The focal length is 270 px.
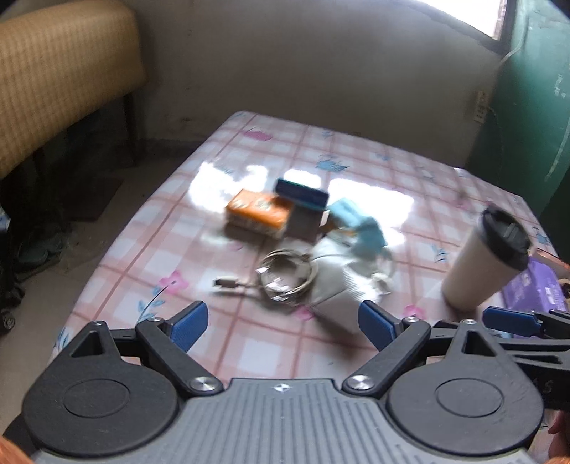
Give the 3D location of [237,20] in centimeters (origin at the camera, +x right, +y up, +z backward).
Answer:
(-18.7, 87.6, -75.9)

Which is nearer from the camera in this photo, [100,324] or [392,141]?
[100,324]

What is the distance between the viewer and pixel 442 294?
0.292 metres

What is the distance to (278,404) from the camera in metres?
0.053

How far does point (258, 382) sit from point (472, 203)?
592 millimetres

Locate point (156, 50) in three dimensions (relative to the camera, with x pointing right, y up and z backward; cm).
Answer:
(-55.6, 83.9, -82.5)

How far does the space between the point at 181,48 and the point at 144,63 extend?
19.6cm

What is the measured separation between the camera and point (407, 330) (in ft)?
0.288

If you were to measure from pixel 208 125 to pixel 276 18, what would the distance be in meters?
0.576

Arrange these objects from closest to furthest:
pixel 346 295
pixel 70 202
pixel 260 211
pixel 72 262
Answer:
pixel 346 295 < pixel 260 211 < pixel 72 262 < pixel 70 202

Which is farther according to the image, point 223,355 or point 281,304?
point 281,304

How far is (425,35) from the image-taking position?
0.717 metres

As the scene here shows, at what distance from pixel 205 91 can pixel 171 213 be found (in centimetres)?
93.0

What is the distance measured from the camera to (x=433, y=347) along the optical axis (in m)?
0.084

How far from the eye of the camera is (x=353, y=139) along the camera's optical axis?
568 millimetres

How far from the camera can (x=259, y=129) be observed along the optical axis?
0.532m

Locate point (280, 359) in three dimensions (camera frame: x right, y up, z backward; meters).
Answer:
(-0.003, -0.103, -0.220)

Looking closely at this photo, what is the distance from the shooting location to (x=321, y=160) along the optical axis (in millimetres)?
472

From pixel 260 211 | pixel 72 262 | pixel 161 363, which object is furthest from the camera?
pixel 72 262

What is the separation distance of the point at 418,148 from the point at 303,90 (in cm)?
60.5

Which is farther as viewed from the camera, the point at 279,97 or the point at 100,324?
the point at 279,97

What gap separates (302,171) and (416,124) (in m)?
0.916

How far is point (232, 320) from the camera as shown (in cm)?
23.8
